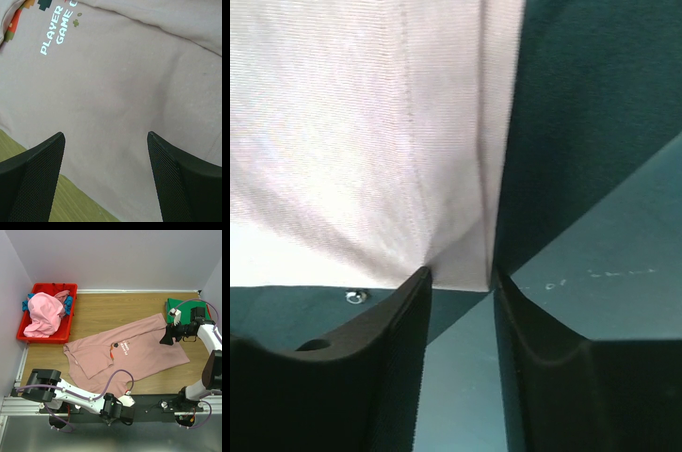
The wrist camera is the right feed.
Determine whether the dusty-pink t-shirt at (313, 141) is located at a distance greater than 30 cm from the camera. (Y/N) N
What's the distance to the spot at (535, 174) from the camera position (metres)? 0.122 m or so.
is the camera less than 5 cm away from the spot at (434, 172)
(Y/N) N
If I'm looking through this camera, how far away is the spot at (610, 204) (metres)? It's 0.129 m away.
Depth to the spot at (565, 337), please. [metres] The depth is 0.079 m.
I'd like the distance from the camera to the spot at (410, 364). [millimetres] Roughly 100 mm.
